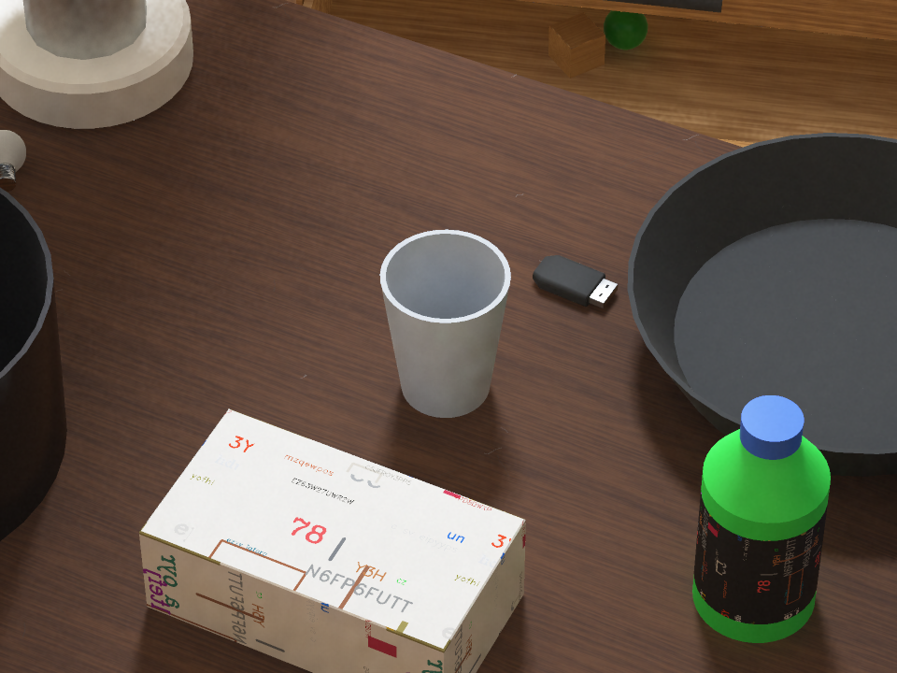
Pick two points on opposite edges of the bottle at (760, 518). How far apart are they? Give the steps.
Physical size ≈ 6.1 cm
Endpoints: (699, 512), (824, 525)
Size in pixels = sqrt((824 - 699)^2 + (525 - 512)^2) = 126 px
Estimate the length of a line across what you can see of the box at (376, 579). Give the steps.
Physical size ≈ 18.1 cm
Endpoints: (162, 500), (503, 627)
Size in pixels = sqrt((503 - 162)^2 + (627 - 500)^2) = 364 px
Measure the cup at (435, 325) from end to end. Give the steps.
Physical size ≈ 9.9 cm
Endpoints: (419, 410), (454, 230)
Size in pixels = sqrt((454 - 419)^2 + (410 - 230)^2) = 183 px
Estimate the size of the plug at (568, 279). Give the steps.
Physical size ≈ 4.5 cm
Endpoints: (537, 267), (611, 296)
Size in pixels = sqrt((611 - 537)^2 + (296 - 267)^2) = 79 px
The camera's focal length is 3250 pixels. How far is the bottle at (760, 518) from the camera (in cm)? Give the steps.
Depth = focal length * physical size / size in pixels = 3250 * 6.1 / 126 = 157.3 cm
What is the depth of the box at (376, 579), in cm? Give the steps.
Depth = focal length * physical size / size in pixels = 3250 * 18.1 / 364 = 161.6 cm
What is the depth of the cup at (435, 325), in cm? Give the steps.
Depth = focal length * physical size / size in pixels = 3250 * 9.9 / 183 = 175.8 cm
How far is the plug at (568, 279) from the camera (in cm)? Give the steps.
Depth = focal length * physical size / size in pixels = 3250 * 4.5 / 79 = 185.1 cm
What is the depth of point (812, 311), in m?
1.783
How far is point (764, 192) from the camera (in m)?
1.823
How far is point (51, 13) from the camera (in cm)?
185.8
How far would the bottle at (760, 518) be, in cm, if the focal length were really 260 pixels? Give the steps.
Depth = focal length * physical size / size in pixels = 260 * 6.1 / 126 = 12.6 cm
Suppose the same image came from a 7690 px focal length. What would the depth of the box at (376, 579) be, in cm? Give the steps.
Depth = focal length * physical size / size in pixels = 7690 * 18.1 / 364 = 382.4 cm
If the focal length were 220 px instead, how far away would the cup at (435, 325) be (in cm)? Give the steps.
Depth = focal length * physical size / size in pixels = 220 * 9.9 / 183 = 11.9 cm
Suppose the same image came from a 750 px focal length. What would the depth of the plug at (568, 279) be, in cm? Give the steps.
Depth = focal length * physical size / size in pixels = 750 * 4.5 / 79 = 42.7 cm
